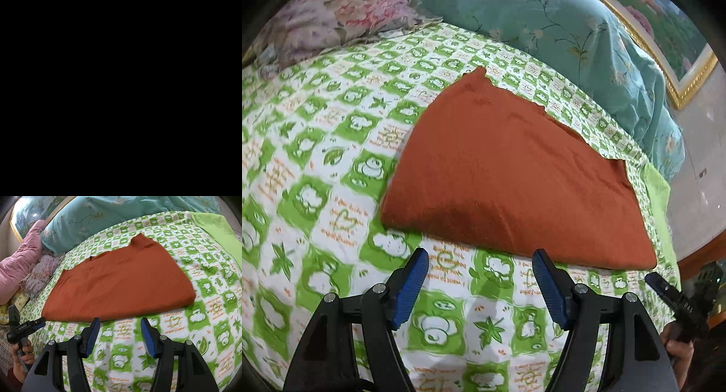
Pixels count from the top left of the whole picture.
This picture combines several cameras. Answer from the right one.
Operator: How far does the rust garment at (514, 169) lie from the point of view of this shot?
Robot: about 18.6 cm
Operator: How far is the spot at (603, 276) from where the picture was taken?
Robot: about 20.7 cm
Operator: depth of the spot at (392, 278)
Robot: about 8.0 cm
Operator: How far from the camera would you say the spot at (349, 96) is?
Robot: about 15.5 cm
